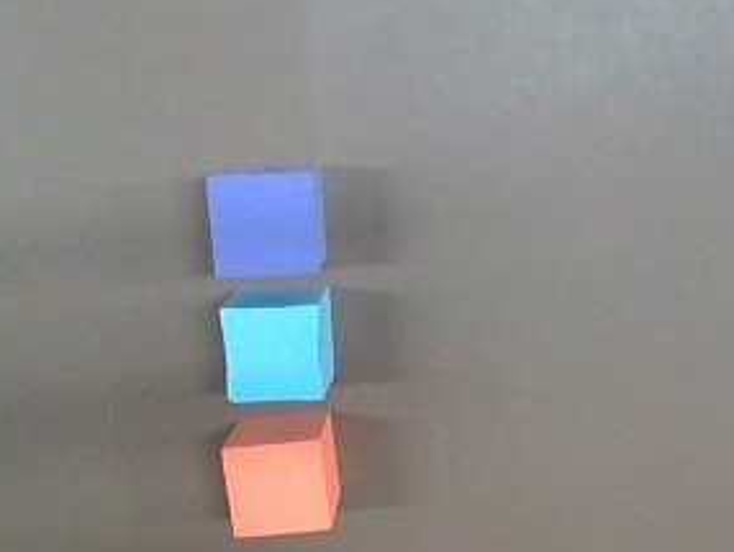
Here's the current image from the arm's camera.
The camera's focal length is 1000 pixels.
How far back from the lens is the point at [3, 8]? In metres, please. Answer in a sentence.
Answer:
The camera depth at the point at [3, 8] is 0.649 m.
Distance from the point at [732, 155] to the point at [106, 391]? In metres, please. Answer in a sentence.
Answer:
distance from the point at [106, 391] to the point at [732, 155] is roughly 0.446 m
Distance of the point at [435, 191] from the lens? In metres, please. Answer in a sentence.
Answer:
The camera sees the point at [435, 191] at a depth of 0.647 m.
The point at [106, 391]: more than 0.5 m from the lens or not? (yes/no)
Answer:
yes
Has the point at [245, 440] got more than 1 m of space between it and the camera? (yes/no)
Answer:
no
